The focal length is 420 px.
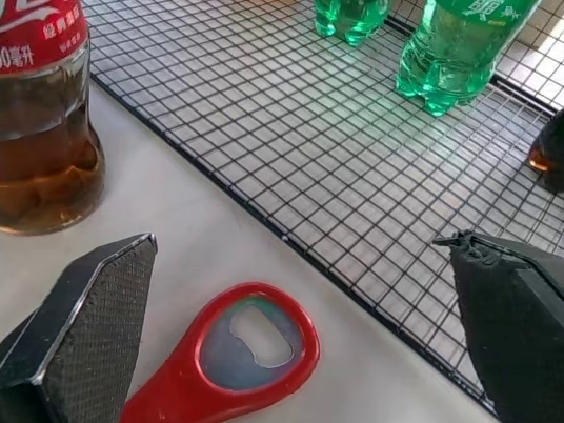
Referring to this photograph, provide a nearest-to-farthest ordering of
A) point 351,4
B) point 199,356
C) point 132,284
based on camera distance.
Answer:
point 132,284 → point 199,356 → point 351,4

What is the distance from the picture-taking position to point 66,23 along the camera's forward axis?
4.78 inches

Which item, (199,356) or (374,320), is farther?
(374,320)

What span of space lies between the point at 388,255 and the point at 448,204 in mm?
61

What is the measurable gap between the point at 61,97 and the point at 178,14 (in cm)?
19.7

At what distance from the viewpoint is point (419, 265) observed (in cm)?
19.9

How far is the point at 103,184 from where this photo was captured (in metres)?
0.179

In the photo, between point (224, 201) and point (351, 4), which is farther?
point (351, 4)

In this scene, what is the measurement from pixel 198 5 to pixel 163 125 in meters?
0.148

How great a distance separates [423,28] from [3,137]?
246 millimetres

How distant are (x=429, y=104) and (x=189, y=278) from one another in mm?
213

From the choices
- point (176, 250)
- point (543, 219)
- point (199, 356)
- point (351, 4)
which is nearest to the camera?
point (199, 356)

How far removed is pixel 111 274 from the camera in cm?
7.5

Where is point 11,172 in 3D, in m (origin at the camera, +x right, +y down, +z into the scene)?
(-0.096, -0.014, 0.142)

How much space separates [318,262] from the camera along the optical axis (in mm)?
184

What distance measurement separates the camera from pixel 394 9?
1.213 ft

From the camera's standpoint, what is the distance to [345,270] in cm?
18.5

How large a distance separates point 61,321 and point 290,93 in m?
0.232

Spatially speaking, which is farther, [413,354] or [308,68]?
[308,68]

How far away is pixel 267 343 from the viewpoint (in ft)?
0.501

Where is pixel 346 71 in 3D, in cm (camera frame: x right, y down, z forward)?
(4.7, -10.3, 30.6)

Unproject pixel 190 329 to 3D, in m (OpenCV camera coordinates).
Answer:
(-0.032, 0.042, 0.147)

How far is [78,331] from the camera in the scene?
0.062 metres
